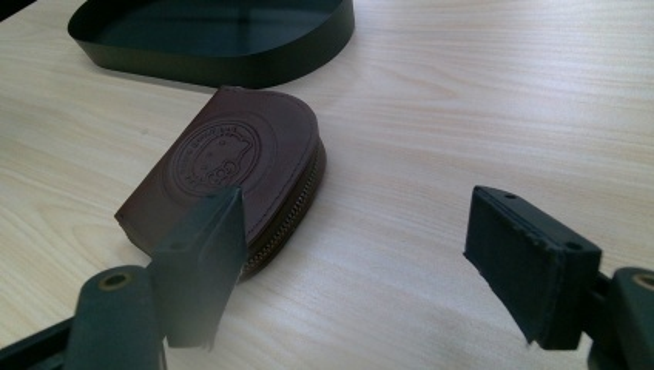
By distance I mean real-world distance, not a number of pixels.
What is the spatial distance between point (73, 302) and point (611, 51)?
1.138 ft

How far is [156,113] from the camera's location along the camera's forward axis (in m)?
0.26

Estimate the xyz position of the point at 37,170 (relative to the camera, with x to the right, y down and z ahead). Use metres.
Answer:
(-0.213, -0.011, 0.246)

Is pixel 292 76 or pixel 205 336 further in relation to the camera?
pixel 292 76

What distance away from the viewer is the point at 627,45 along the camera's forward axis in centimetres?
21.2

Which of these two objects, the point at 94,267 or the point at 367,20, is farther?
the point at 367,20

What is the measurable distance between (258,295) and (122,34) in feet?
1.13

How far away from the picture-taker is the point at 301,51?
238 mm

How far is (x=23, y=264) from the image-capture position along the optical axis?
0.20 meters

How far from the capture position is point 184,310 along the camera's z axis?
0.07 metres

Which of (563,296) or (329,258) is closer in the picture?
(563,296)

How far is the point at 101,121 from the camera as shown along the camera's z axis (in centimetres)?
26.8

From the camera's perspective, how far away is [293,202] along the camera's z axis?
16.1 cm

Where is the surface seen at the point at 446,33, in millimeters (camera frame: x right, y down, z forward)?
(91, -116, 254)

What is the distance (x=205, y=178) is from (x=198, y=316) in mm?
109

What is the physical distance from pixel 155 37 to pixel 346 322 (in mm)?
339

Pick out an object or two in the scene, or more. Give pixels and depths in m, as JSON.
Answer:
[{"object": "pouch", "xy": [224, 164], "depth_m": 0.171}]

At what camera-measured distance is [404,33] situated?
0.26 meters
